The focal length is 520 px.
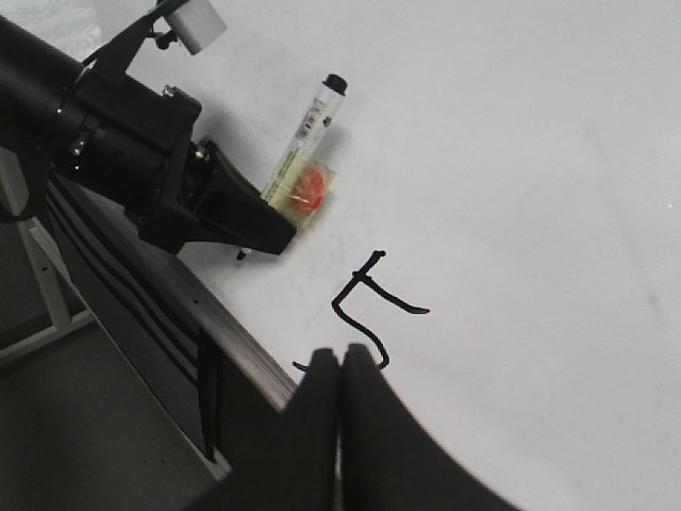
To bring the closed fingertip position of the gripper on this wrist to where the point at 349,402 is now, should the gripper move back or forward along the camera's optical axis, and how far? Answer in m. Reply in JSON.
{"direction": "back", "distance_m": 0.029}

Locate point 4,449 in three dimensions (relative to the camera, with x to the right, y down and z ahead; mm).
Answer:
(-770, 465, 1187)

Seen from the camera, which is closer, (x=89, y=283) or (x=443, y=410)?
(x=443, y=410)

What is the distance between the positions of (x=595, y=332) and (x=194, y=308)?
0.810ft

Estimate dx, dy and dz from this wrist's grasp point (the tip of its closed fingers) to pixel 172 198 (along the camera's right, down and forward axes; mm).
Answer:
(-80, -53, 123)

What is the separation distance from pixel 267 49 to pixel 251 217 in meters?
0.14

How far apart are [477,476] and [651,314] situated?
116 millimetres

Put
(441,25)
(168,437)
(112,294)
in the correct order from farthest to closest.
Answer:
(168,437)
(112,294)
(441,25)

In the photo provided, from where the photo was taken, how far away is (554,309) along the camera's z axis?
0.26 meters

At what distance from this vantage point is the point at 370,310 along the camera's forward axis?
0.31 meters

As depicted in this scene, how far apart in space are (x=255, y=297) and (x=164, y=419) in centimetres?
98.0

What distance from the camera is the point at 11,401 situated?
124.1cm

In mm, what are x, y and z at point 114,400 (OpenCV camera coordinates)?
(-535, 364, 1221)

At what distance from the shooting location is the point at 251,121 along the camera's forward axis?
373 millimetres

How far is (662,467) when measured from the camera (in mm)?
232

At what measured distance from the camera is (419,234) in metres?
0.30

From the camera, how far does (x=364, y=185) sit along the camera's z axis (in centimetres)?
32.4

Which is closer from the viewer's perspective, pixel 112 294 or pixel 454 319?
pixel 454 319

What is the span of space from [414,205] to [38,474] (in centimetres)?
122.4

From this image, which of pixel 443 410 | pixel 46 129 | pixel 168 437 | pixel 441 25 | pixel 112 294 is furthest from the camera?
pixel 168 437

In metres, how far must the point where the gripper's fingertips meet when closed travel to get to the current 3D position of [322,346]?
0.20

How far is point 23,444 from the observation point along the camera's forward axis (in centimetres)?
118.8

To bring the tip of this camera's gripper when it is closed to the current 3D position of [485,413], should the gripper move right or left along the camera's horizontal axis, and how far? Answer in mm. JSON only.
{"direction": "right", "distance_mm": 72}

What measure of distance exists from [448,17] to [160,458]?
3.684 ft

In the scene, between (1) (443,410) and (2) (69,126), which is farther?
(1) (443,410)

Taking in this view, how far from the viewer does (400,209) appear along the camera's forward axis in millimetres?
310

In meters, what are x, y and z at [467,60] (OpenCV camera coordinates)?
(0.073, -0.109, 0.310)
